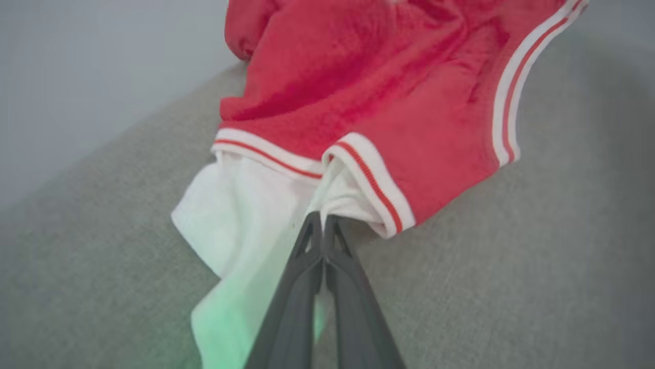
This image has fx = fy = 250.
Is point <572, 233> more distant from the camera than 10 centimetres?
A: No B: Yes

B

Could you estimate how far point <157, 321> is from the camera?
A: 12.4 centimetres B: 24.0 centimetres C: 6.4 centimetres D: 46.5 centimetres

A

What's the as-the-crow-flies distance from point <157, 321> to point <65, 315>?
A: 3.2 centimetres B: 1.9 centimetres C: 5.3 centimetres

C

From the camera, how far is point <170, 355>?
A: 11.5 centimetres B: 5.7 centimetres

A

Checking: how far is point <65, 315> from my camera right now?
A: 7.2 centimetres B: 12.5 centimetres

B

